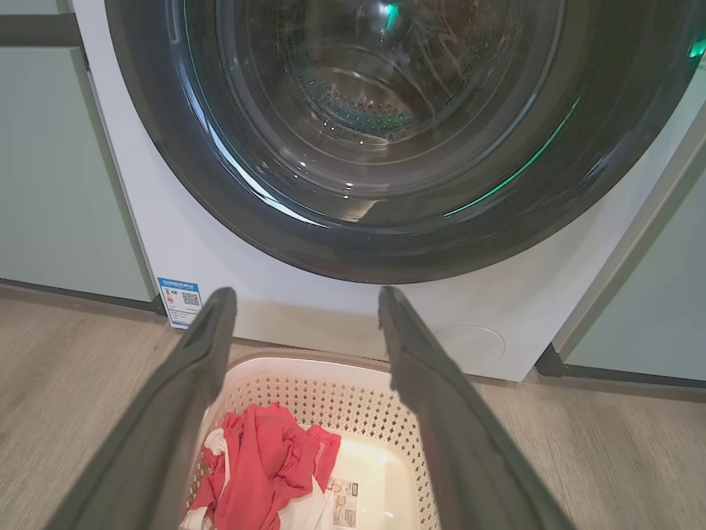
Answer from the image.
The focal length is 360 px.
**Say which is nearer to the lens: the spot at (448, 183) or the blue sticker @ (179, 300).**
the spot at (448, 183)

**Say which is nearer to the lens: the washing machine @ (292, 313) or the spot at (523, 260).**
the spot at (523, 260)

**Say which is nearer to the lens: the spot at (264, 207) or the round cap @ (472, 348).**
the spot at (264, 207)

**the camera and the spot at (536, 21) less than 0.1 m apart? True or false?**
false

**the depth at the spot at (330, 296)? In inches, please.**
about 20.6 in

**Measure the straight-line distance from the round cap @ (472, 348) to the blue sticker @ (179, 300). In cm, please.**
about 46.6 cm

